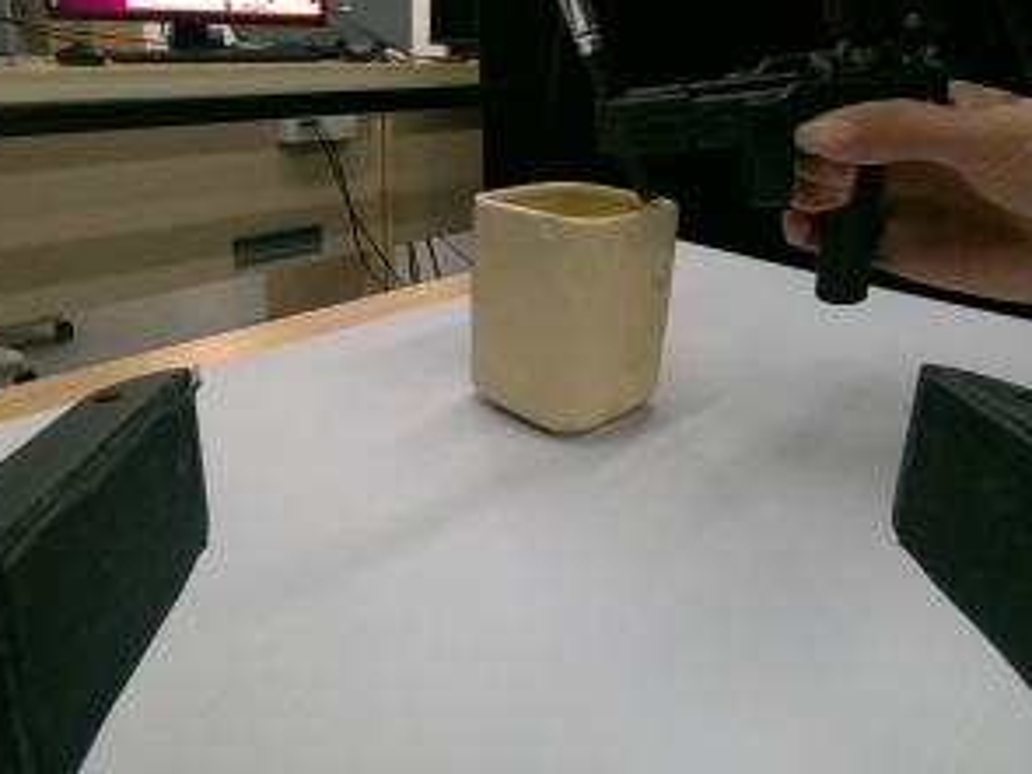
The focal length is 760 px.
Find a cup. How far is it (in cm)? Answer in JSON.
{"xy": [571, 239], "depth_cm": 33.3}
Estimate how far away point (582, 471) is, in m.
0.348
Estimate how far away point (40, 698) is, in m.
0.067
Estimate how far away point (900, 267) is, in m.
0.352
